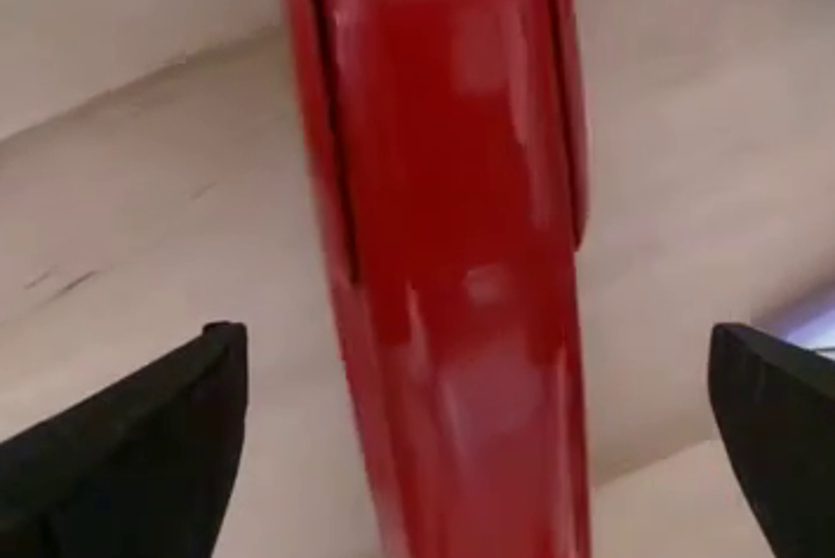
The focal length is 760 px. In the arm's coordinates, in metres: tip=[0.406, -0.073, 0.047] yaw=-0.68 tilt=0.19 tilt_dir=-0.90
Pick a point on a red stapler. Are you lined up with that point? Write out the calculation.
Red stapler: pixel (448, 248)
Where the gripper would land: (487, 362)
Gap right in the image ~ -0.005 m
Gap up in the image ~ 0.018 m
Image right, in the arm's axes = (cos(yaw), sin(yaw)) = (cos(-0.68), sin(-0.68)) = (0.778, -0.629)
Image up, in the arm's axes = (-sin(yaw), cos(yaw)) = (0.629, 0.778)
Move = gap right * image right + gap up * image up = -0.005 * (0.778, -0.629) + 0.018 * (0.629, 0.778) = (0.007, 0.017) m
Target = tip + move = (0.406, -0.073) + (0.007, 0.017) = (0.413, -0.056) m
Length of the move = sqrt(0.007**2 + 0.017**2) = 0.018 m
Lined up (within 0.02 m)? 0.018 < 0.02, so yes
